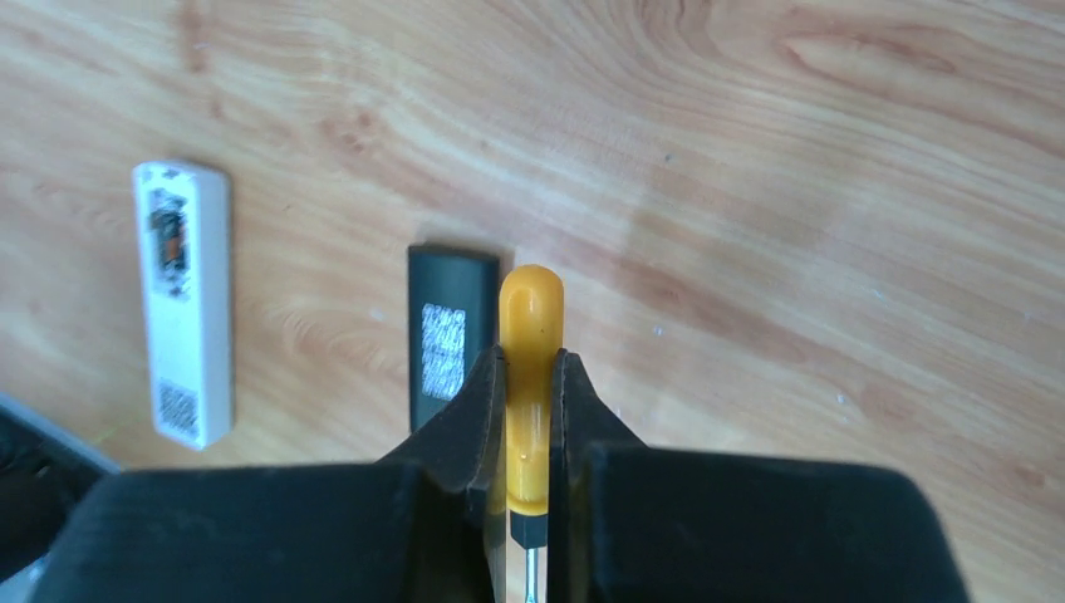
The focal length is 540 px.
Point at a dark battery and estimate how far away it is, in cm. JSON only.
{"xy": [452, 275], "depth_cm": 21.3}
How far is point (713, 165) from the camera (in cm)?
18.4
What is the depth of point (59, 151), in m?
0.283
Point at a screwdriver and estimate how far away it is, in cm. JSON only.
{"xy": [530, 292], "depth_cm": 13.5}
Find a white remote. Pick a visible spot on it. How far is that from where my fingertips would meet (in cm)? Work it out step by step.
Where the fingertips would meet: at (505, 363), depth ≈ 14.9 cm
White remote: at (178, 189), depth ≈ 23.9 cm
Forward = object depth - fingertip depth = 23.9 - 14.9 = 9.0 cm
Right of the fingertips ≈ -15.0 cm
Down from the fingertips ≈ -6.7 cm
Total distance = √(forward² + right² + down²) = √(9.0² + (-15.0)² + (-6.7)²) = 18.7 cm
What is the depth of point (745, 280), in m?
0.192
